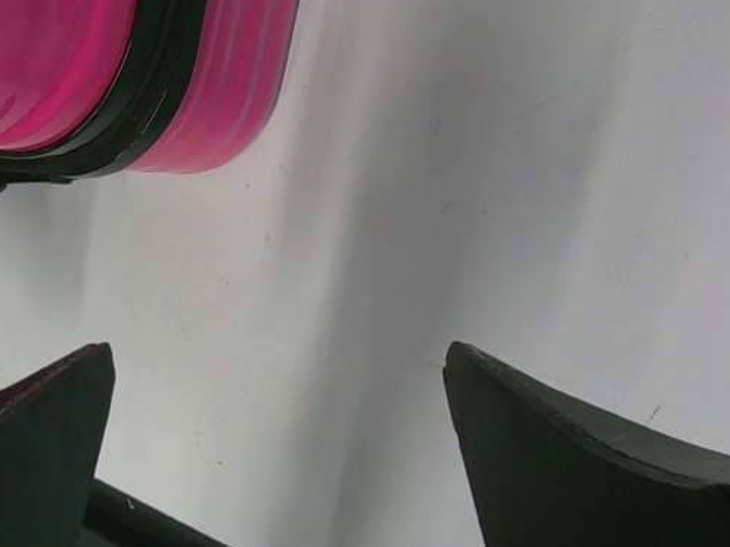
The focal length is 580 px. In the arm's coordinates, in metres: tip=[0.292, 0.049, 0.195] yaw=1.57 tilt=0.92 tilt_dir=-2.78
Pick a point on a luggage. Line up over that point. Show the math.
Luggage: pixel (44, 55)
Where the gripper would land: (426, 303)
Offset right in the picture ≈ -0.089 m
Offset up in the picture ≈ 0.092 m
Picture right, in the arm's axes = (cos(yaw), sin(yaw)) = (cos(1.57), sin(1.57)) = (0.001, 1.000)
Picture up, in the arm's axes = (-sin(yaw), cos(yaw)) = (-1.000, 0.001)
Move = offset right × picture right + offset up × picture up = -0.089 × (0.001, 1.000) + 0.092 × (-1.000, 0.001) = (-0.092, -0.089) m
New position = tip + move = (0.292, 0.049) + (-0.092, -0.089) = (0.200, -0.040) m
Distance to move = √((-0.092)² + (-0.089)²) = 0.128 m
Lined up before moving (within 0.02 m)? 0.128 ≥ 0.02, so no
